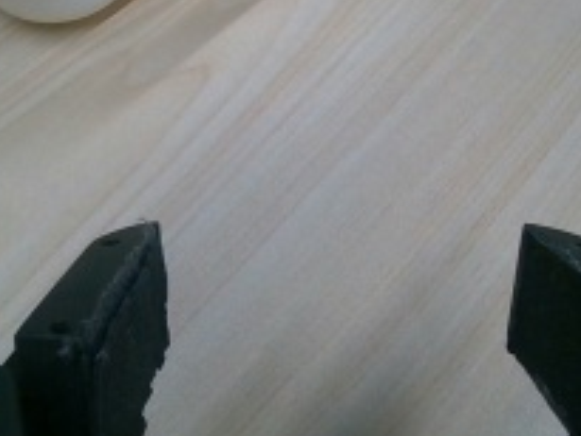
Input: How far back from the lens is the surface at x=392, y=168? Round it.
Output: Approximately 6 inches.
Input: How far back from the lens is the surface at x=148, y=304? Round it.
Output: Approximately 4 inches.
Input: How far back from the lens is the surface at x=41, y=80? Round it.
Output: Approximately 7 inches.
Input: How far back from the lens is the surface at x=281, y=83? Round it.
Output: Approximately 7 inches.
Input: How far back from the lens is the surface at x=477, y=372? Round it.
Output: Approximately 5 inches.
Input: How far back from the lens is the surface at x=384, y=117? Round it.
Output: Approximately 7 inches.
